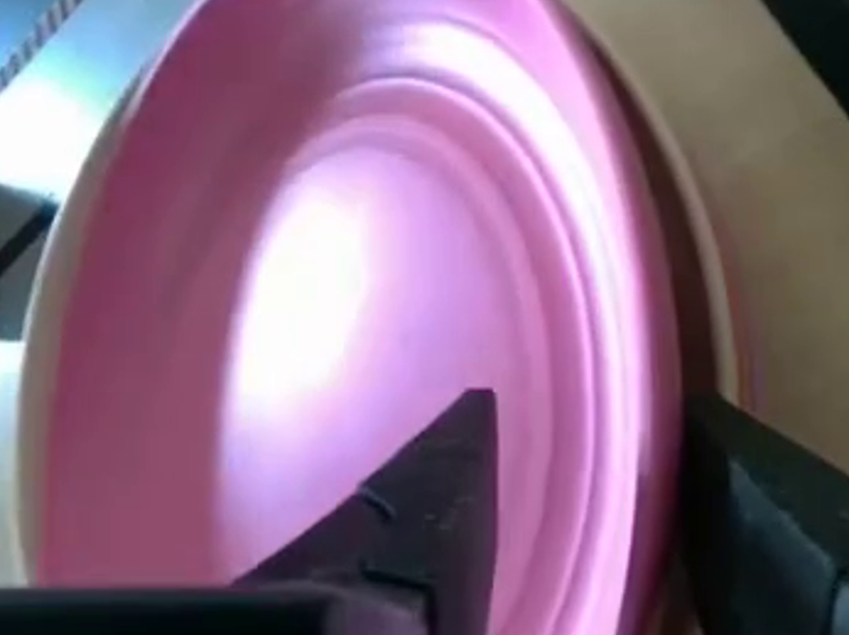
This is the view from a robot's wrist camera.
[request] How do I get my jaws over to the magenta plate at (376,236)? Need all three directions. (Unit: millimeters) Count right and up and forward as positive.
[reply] [-40, 3, 76]
